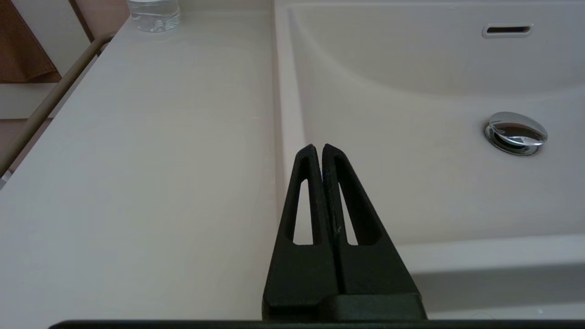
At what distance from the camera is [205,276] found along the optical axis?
0.204 meters

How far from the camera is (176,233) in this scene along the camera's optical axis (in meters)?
0.224

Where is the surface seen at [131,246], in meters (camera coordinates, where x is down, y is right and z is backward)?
(0.057, -0.118, -0.217)

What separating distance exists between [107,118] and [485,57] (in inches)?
18.75

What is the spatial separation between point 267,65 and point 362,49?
0.128m

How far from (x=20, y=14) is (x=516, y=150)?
0.739m

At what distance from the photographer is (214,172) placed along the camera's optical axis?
0.262 metres

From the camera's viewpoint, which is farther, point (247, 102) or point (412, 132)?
point (412, 132)

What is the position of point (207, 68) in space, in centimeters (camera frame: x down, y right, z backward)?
(-12.5, -10.7, -37.0)

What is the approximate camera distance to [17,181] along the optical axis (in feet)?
0.844

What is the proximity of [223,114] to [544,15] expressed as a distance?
0.416 m

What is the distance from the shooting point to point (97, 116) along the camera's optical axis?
0.311 meters

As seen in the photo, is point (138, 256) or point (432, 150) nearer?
point (138, 256)

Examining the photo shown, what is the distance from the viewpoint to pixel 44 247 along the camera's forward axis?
0.217 meters

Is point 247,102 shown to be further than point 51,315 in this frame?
Yes

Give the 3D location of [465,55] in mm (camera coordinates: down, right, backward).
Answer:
(-154, 233, -400)

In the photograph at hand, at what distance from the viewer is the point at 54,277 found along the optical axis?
0.202m

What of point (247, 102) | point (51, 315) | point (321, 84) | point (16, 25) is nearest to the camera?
point (51, 315)

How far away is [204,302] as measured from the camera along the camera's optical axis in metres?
0.193

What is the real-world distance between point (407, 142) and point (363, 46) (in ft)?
0.455

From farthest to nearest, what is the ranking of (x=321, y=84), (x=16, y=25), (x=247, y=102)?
(x=16, y=25) → (x=321, y=84) → (x=247, y=102)

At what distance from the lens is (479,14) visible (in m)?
0.373

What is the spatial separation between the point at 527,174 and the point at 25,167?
1.716ft
